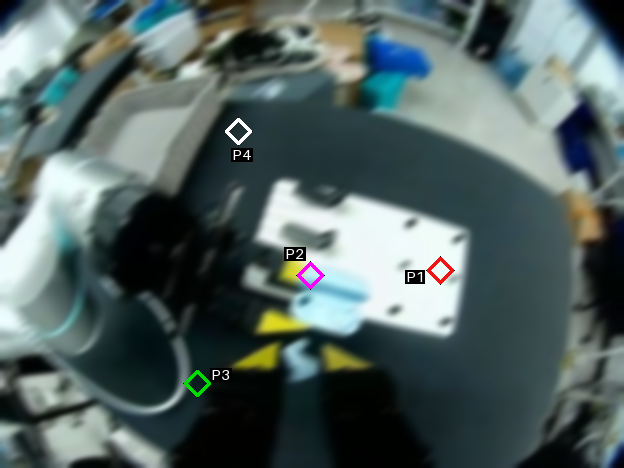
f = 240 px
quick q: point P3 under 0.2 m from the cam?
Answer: no
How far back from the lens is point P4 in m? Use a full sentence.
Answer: The range from the camera to point P4 is 0.388 m.
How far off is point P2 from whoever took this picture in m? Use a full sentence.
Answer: From the viewpoint of this photo, point P2 is 0.154 m away.
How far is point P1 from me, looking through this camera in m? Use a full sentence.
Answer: From the lens, point P1 is about 0.295 m away.
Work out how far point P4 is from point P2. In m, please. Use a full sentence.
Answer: The distance separating point P4 and point P2 is roughly 0.343 m.
